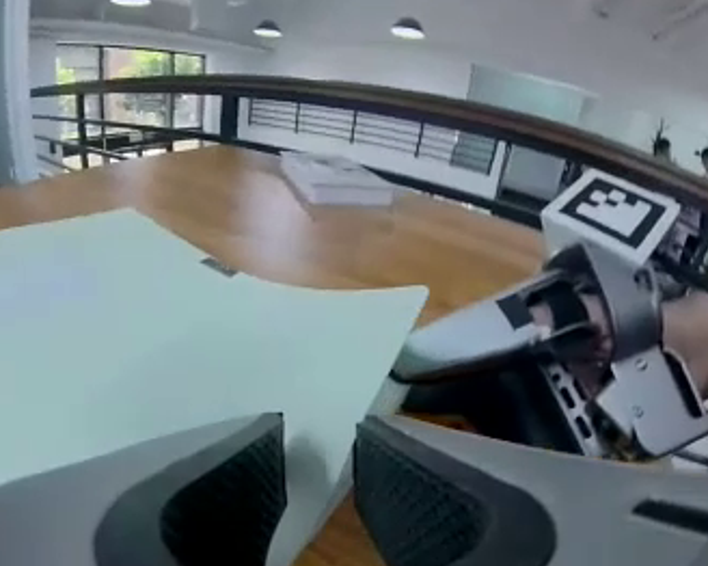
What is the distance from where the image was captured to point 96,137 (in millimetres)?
4439

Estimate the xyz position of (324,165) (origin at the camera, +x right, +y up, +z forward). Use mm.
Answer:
(-60, 252, 665)

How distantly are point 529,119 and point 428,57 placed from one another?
609.8 centimetres

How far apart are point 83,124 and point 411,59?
5873 millimetres

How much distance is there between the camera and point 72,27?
2.919 metres

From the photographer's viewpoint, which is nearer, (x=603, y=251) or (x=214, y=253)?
(x=603, y=251)

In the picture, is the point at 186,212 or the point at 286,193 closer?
the point at 186,212

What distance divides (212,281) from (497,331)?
18.1cm

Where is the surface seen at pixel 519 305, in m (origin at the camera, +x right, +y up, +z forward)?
(0.086, -0.012, 0.163)

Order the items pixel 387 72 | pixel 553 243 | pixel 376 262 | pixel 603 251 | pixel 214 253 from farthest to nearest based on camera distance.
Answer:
pixel 387 72 > pixel 376 262 > pixel 214 253 > pixel 553 243 > pixel 603 251

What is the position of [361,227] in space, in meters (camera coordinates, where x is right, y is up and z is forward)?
(0.012, 0.086, 0.504)

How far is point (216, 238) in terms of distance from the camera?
1.296ft

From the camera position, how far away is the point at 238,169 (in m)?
0.677

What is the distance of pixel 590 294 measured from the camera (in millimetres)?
159

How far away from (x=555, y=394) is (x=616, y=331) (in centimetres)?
4.9

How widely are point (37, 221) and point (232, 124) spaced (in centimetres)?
85.6

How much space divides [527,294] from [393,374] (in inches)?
3.27

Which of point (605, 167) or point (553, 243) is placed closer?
point (553, 243)

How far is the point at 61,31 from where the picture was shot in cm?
285.8

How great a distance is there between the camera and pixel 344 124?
6646mm

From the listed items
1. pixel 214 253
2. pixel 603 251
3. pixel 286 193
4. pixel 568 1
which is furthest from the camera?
pixel 568 1

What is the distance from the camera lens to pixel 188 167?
2.109ft

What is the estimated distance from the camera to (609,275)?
15.2 centimetres
